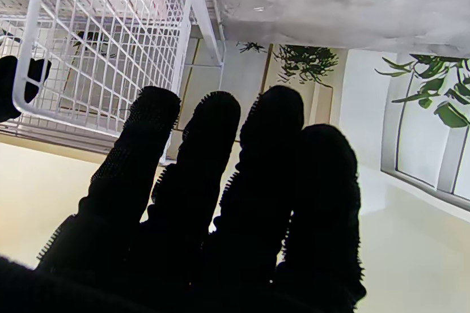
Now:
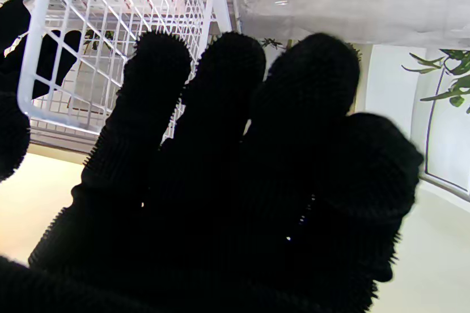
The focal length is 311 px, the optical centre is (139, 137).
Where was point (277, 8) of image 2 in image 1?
[256, 14]
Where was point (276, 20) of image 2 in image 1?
[256, 25]
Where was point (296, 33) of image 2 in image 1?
[276, 38]
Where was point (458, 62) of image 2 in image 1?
[426, 66]
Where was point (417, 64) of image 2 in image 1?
[389, 68]
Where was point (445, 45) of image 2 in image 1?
[414, 50]
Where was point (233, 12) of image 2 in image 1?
[215, 16]
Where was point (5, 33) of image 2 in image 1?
moved
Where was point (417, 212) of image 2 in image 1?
[388, 207]
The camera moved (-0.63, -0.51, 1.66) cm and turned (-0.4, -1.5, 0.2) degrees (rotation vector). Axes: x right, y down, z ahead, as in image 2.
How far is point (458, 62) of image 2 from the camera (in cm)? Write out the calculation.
Same point in image 1: (426, 66)
Lens distortion: too large to triangulate
Estimated depth: about 38.7 cm
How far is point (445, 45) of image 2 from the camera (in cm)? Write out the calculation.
Same point in image 1: (414, 50)
Lens distortion: too large to triangulate
Estimated depth: about 32.4 cm
